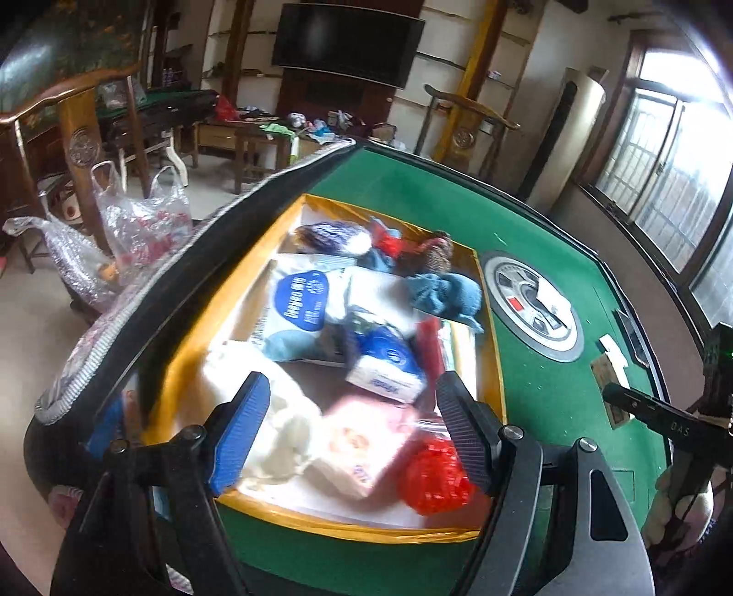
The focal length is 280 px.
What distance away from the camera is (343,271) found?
10.77 inches

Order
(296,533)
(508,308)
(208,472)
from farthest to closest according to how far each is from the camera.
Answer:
(508,308)
(296,533)
(208,472)

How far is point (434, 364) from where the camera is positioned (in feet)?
0.64

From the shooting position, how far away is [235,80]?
2012mm

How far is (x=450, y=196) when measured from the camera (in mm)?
570

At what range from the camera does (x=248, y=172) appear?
183.3 cm

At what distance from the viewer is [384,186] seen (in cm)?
50.7

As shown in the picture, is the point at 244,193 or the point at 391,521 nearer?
the point at 391,521

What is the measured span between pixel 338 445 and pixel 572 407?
0.952 ft

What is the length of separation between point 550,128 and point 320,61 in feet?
6.33

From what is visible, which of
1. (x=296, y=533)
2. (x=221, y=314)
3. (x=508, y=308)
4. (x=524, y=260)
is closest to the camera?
(x=296, y=533)

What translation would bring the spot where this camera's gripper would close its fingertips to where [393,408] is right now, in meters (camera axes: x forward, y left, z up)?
(0.050, -0.028, -0.037)

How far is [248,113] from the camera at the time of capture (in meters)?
2.18

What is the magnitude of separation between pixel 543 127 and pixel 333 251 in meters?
2.37

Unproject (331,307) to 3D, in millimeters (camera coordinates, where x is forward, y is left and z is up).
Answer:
(244, 18, -5)

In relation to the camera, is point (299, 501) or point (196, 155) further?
point (196, 155)

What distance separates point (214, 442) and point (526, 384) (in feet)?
0.98

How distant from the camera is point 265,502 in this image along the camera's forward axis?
0.13 meters

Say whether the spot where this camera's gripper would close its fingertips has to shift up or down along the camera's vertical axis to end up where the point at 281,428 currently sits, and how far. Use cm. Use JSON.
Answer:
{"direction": "down", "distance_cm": 3.9}

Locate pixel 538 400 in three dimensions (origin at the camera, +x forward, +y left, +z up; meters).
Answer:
(0.244, -0.201, -0.106)

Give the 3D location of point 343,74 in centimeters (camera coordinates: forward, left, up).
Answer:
(182.4, 7.3, 191.2)

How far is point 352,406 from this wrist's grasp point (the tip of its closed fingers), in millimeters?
56

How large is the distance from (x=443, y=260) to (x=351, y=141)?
1.695 ft

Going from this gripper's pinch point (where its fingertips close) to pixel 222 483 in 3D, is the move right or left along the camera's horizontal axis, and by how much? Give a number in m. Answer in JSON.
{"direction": "left", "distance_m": 0.036}

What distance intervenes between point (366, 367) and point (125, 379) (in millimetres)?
185

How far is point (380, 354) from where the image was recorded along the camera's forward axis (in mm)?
175

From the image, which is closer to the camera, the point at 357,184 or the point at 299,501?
the point at 299,501
